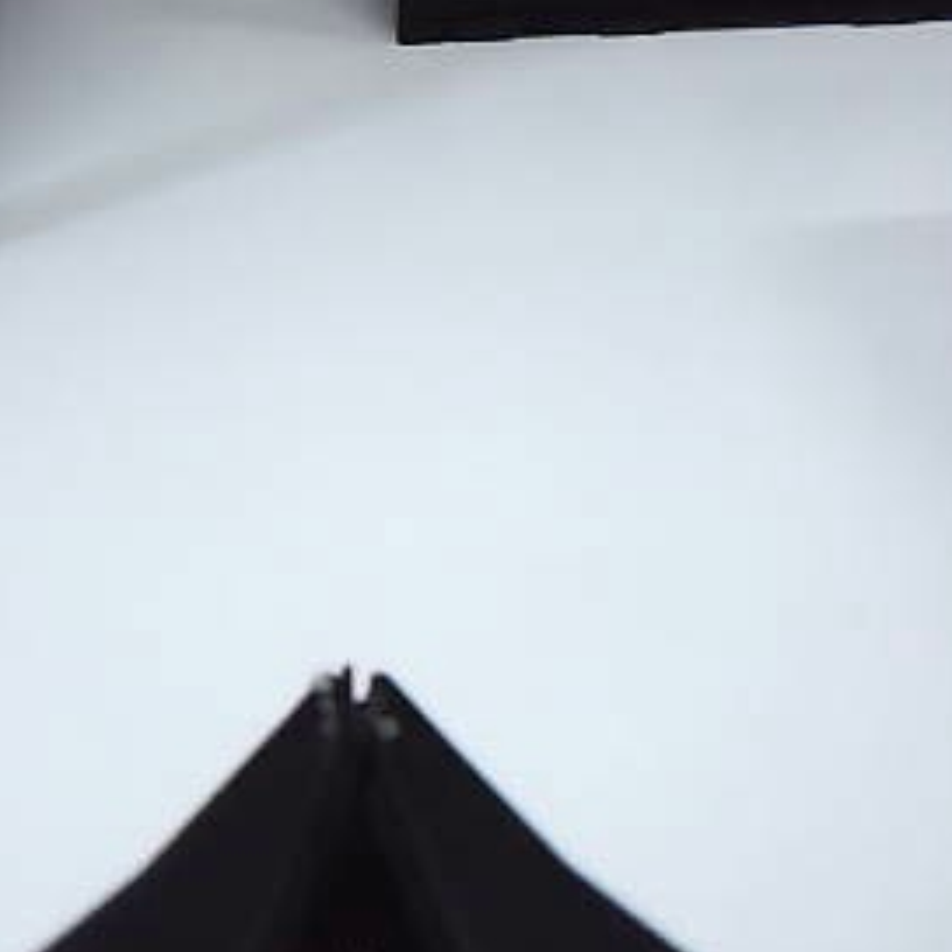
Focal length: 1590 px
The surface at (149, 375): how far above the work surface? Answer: 0.0 in.
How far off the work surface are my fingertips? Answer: 4.1 in.
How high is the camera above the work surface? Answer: 7.9 in.
